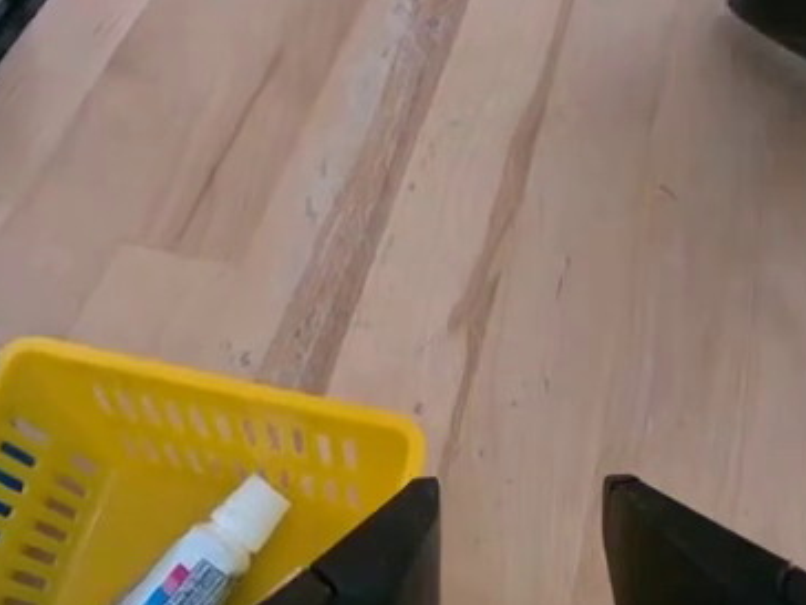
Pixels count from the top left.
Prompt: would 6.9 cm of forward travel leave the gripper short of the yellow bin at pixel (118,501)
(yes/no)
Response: yes

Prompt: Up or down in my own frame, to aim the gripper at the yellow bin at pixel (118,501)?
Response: Down.

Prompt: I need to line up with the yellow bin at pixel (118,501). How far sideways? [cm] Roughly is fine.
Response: 11 cm left.

